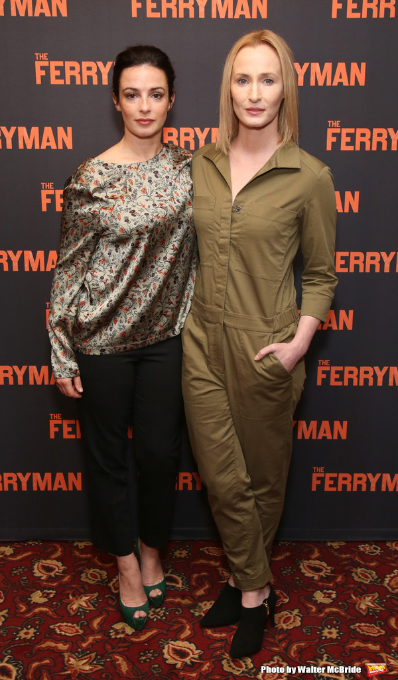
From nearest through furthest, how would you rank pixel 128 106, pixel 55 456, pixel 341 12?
1. pixel 128 106
2. pixel 341 12
3. pixel 55 456

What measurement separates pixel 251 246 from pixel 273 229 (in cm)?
8

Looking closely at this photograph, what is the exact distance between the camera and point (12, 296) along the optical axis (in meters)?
2.36

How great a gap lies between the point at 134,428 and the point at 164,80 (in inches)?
45.4

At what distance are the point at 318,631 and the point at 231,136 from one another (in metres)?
1.70

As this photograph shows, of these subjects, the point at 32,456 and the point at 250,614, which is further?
the point at 32,456

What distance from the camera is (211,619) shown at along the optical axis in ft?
6.65

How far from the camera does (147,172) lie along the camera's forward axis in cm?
183

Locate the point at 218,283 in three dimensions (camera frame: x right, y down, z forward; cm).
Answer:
(6, -18, 186)

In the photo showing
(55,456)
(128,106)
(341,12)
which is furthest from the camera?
(55,456)

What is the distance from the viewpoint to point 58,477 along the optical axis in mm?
2516

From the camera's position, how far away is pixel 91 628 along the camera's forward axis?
202 centimetres

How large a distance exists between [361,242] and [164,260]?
91 cm

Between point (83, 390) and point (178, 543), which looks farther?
point (178, 543)

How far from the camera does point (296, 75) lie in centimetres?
178

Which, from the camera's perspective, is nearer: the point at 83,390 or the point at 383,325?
the point at 83,390

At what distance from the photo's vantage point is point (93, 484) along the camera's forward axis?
79.5 inches

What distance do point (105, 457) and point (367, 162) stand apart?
148cm

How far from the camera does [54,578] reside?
229 cm

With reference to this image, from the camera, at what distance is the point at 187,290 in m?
1.99

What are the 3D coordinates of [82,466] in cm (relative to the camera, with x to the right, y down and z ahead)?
(-50, 55, 250)

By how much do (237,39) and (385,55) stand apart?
56 cm

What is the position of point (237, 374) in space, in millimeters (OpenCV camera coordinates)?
(125, 112, 1865)
